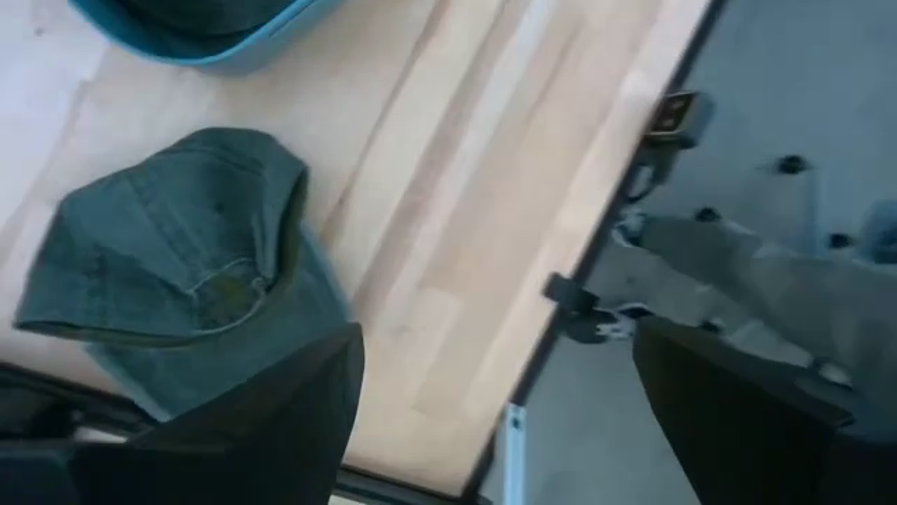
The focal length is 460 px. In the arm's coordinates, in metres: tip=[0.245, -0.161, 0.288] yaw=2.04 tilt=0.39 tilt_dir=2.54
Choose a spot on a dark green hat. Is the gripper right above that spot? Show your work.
Dark green hat: at (170, 281)
Going straight down, the gripper lands at: (346, 226)
Offset right in the image ≈ -0.130 m
Offset up in the image ≈ -0.031 m
Image right, in the arm's axes = (cos(yaw), sin(yaw)) = (cos(2.04), sin(2.04)) = (-0.452, 0.892)
Image up, in the arm's axes = (-sin(yaw), cos(yaw)) = (-0.892, -0.452)
Move = offset right · image right + offset up · image up = -0.130 · (-0.452, 0.892) + (-0.031) · (-0.892, -0.452) = (0.086, -0.102) m
New position = tip + move = (0.245, -0.161) + (0.086, -0.102) = (0.331, -0.263) m
Length of the move = √(0.086² + (-0.102)²) = 0.133 m
Lined up (within 0.02 m)? 0.133 ≥ 0.02, so no
